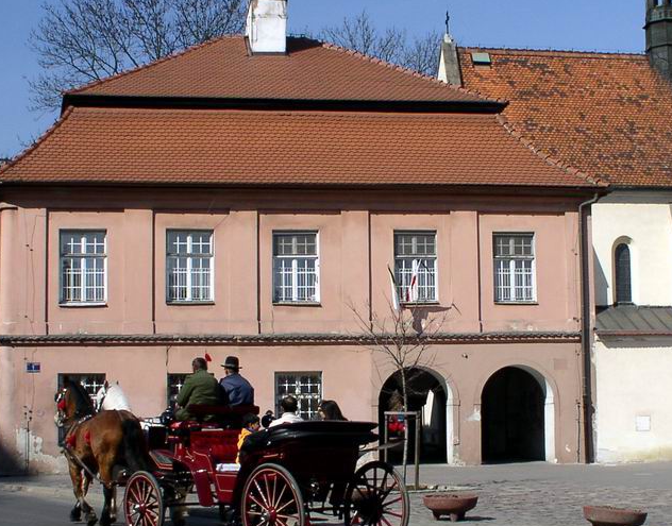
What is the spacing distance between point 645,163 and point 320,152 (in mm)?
12974

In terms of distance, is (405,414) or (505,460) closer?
(405,414)

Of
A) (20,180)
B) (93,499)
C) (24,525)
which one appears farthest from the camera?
(20,180)

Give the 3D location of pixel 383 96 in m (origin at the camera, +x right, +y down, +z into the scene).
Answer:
(1.22, -4.32, 32.66)

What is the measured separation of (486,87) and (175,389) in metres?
16.7

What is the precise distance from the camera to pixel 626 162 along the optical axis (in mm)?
39205

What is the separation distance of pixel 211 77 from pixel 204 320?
22.8ft

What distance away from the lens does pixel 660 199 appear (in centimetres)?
3855

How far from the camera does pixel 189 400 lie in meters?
14.9

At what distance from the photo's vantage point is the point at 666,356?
30.5 m

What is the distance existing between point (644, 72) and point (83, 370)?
77.0 feet

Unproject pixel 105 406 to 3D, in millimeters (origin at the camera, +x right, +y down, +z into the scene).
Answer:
(-2987, 1864, 16640)

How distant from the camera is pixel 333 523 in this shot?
17.3 metres

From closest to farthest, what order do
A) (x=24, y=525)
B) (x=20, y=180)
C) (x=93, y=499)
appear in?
(x=24, y=525), (x=93, y=499), (x=20, y=180)

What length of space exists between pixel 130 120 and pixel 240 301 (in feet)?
17.7

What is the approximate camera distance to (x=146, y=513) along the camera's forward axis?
1482 centimetres

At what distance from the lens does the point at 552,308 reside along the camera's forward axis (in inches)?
1218

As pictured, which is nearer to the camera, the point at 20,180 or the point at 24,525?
the point at 24,525

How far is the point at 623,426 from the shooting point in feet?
100.0

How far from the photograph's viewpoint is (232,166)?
30.3 metres

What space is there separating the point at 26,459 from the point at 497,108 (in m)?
14.5

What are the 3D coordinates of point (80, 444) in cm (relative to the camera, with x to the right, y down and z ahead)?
(-326, 232, 1640)

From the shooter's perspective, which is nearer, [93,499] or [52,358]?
[93,499]
